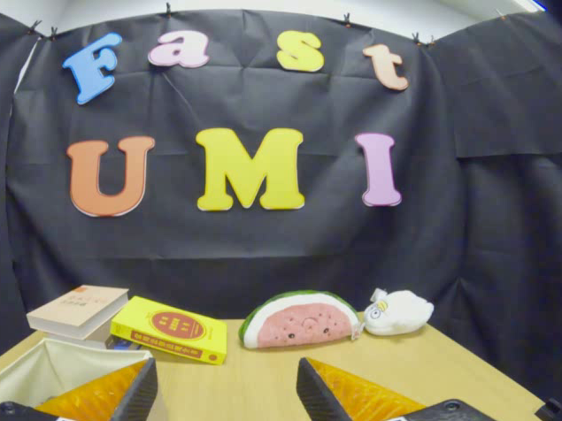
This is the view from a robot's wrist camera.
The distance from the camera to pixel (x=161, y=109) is 0.885 m.
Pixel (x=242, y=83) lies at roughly 0.931 m from the camera.
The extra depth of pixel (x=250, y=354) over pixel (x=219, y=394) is 0.169 m.
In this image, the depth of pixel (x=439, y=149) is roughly 1.014 m.
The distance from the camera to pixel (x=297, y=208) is 0.947 m.
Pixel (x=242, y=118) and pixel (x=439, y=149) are 0.787 m apart.
